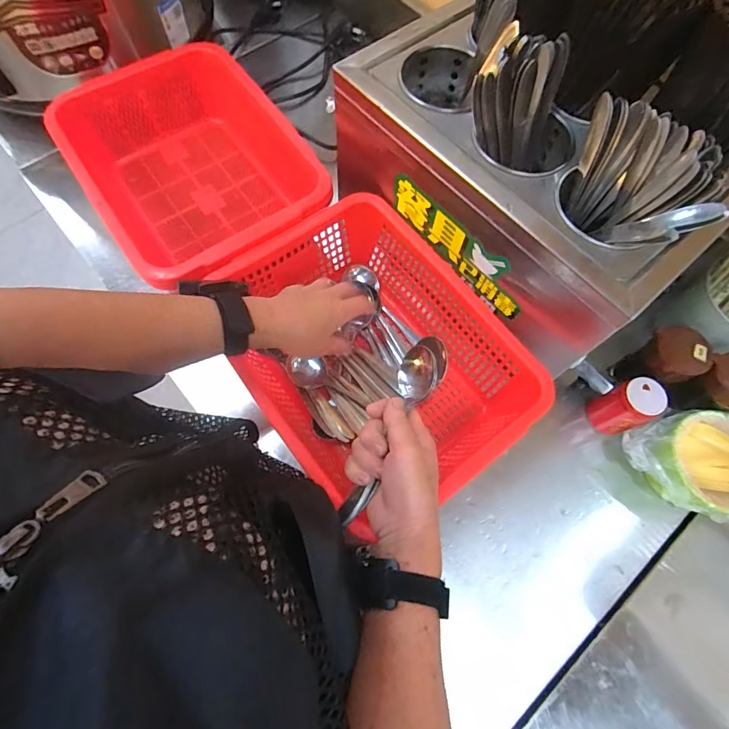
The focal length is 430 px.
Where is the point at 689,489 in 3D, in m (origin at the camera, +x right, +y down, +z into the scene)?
(0.346, 0.134, 0.460)

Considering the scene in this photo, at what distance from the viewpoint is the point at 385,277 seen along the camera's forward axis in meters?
0.59

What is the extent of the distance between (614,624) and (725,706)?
0.411ft

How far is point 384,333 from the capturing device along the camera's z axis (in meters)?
0.59

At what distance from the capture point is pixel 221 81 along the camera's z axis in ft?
2.04

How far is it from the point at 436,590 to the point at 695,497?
323 mm

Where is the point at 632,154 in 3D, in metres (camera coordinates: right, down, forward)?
(0.250, -0.196, 0.402)

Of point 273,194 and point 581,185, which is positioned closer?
point 581,185

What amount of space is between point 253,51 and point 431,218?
1.879 feet

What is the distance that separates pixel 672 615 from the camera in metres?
0.47

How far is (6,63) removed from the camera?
1.925ft

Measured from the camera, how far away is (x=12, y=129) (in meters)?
0.71

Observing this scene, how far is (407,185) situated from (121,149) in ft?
1.48

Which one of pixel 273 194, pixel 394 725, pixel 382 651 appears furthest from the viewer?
pixel 273 194

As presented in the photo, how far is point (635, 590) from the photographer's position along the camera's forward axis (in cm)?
48.2

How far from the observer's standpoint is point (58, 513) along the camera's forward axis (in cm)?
16.0

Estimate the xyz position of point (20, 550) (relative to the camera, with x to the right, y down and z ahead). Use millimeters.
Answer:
(-118, 64, 147)

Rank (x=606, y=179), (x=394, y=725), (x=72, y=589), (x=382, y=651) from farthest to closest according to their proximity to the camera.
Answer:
(x=606, y=179), (x=382, y=651), (x=394, y=725), (x=72, y=589)

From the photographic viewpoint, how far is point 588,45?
38.4 centimetres

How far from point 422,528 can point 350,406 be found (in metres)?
0.22

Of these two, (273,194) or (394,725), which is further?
(273,194)

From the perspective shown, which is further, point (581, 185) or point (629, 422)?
point (629, 422)

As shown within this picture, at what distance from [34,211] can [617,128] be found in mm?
2166
